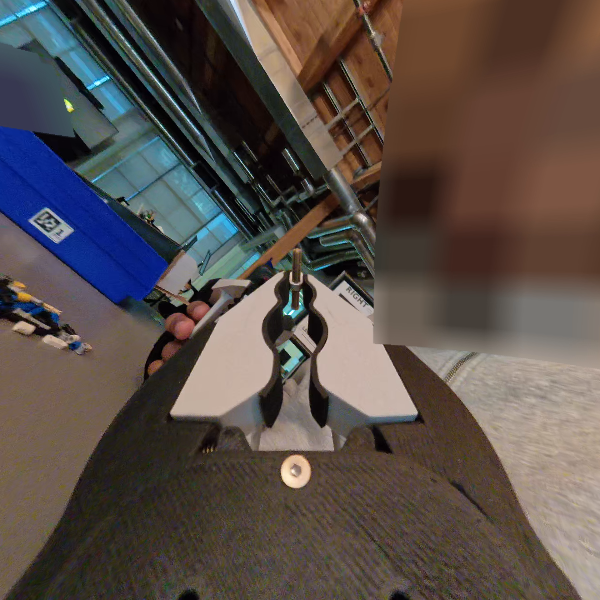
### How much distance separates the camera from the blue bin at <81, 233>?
The blue bin at <81, 233> sits 36.8 centimetres from the camera.

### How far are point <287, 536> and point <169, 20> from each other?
The direct distance between point <287, 536> and point <169, 20> works out to 558.0 centimetres.

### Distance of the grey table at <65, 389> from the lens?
The grey table at <65, 389> has a depth from the camera of 17.1 centimetres.

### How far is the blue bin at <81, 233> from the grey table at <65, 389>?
The actual distance between the blue bin at <81, 233> and the grey table at <65, 389> is close to 30.0 centimetres.

